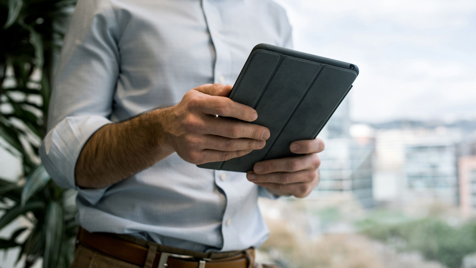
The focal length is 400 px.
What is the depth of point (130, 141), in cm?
61.4
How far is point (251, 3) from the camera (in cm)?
85.8
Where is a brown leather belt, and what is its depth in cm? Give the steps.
Location: (160, 258)
Edge pixels: (79, 242), (252, 265)
Span in the image = √((252 - 79)² + (265 - 242)²) = 175 px
Actual span ≈ 28.7 cm
Distance from the camera = focal length × actual span / span in the image = 400 × 28.7 / 175 = 65.6 cm
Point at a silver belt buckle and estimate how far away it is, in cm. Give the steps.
Location: (167, 255)
Edge pixels: (159, 259), (205, 261)
Span in the image = √((205 - 159)² + (261 - 259)²) = 46 px
Actual span ≈ 7.5 cm
Distance from the camera = focal length × actual span / span in the image = 400 × 7.5 / 46 = 65.2 cm
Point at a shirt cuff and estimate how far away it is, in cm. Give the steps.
Location: (70, 150)
Edge pixels: (69, 188), (72, 116)
Span in the image = √((72 - 69)² + (188 - 116)²) = 72 px
Actual span ≈ 11.7 cm
Distance from the camera = focal length × actual span / span in the image = 400 × 11.7 / 72 = 65.0 cm
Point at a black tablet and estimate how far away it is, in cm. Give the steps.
Location: (287, 98)
Edge pixels: (210, 168), (333, 59)
Span in the image = √((333 - 210)² + (168 - 59)²) = 164 px
Actual span ≈ 21.2 cm
Distance from the camera = focal length × actual span / span in the image = 400 × 21.2 / 164 = 51.7 cm
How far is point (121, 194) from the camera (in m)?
0.694
